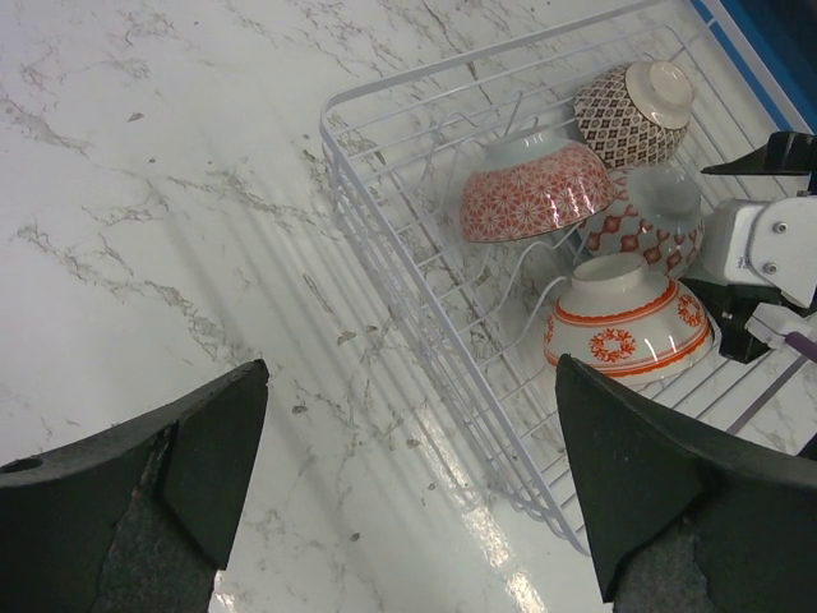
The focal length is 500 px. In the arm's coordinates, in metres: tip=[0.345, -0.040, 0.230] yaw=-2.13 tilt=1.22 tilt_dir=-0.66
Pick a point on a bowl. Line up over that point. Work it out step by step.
Bowl: pixel (626, 318)
Going straight down, the gripper lands at: (330, 433)
Error right in the picture ~ 0.166 m
Error up in the picture ~ 0.063 m
Picture right, in the arm's axes = (cos(yaw), sin(yaw)) = (cos(-2.13), sin(-2.13)) = (-0.531, -0.848)
Picture up, in the arm's axes = (-sin(yaw), cos(yaw)) = (0.848, -0.531)
Move = error right * picture right + error up * picture up = 0.166 * (-0.531, -0.848) + 0.063 * (0.848, -0.531) = (-0.035, -0.174) m
New position = tip + move = (0.345, -0.040) + (-0.035, -0.174) = (0.310, -0.214) m
Distance to move = sqrt((-0.035)**2 + (-0.174)**2) = 0.177 m
Lined up to begin with (within 0.02 m)? 0.177 >= 0.02, so no
